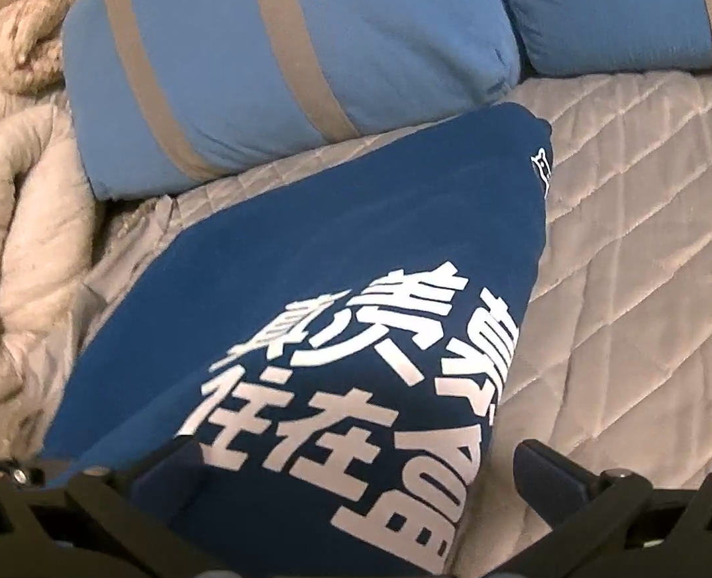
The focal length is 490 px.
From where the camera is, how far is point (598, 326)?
0.690 feet

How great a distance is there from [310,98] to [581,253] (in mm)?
316

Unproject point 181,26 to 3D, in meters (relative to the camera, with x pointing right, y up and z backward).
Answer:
(-0.186, 0.284, -0.453)

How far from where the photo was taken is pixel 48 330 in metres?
0.563

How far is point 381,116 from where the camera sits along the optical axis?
1.481 feet

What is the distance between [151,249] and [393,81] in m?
0.360

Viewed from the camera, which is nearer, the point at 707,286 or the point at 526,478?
the point at 526,478

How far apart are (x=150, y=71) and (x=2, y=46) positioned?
289mm

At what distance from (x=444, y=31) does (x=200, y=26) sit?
10.03 inches

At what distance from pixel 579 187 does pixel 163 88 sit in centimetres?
45.1

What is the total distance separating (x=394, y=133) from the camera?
0.458m

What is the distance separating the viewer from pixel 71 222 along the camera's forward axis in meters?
0.572

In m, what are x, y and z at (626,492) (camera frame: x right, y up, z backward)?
(0.050, -0.037, -0.076)

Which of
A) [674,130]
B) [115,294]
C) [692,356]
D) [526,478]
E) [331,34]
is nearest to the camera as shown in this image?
[526,478]

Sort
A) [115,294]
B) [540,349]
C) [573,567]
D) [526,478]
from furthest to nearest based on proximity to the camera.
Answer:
[115,294]
[540,349]
[526,478]
[573,567]

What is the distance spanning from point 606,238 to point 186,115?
1.496 ft

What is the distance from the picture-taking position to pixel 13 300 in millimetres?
534

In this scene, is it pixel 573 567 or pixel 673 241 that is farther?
pixel 673 241

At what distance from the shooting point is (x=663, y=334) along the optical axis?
190 mm

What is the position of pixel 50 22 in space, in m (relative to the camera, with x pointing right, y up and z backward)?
(-0.463, 0.416, -0.566)

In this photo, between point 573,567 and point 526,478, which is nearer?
point 573,567

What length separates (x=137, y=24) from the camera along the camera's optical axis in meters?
0.471

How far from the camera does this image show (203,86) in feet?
1.586
